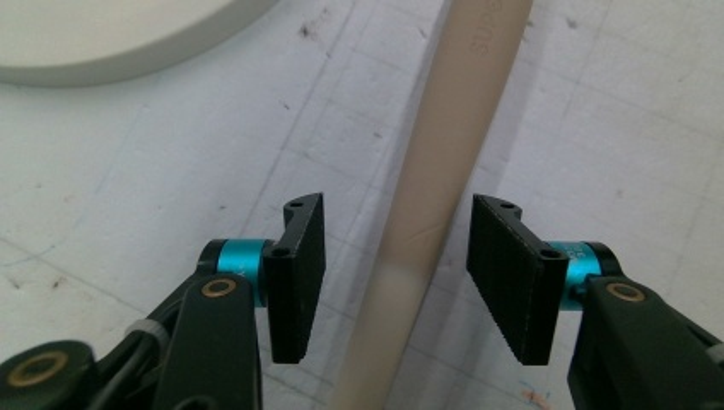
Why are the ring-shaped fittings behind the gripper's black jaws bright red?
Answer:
They're actually teal blue.
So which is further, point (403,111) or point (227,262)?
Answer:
point (403,111)
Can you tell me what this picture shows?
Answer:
An open black robot gripper with teal fittings is poised around a long beige strip-like object on a white, faintly lined, scuffed surface, with part of a pale rounded object at the top left.
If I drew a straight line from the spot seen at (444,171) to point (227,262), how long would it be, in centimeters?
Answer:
6.3
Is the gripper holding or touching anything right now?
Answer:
No, its jaws are open on either side of a long beige object without gripping it.
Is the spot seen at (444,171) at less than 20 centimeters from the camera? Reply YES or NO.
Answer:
YES.
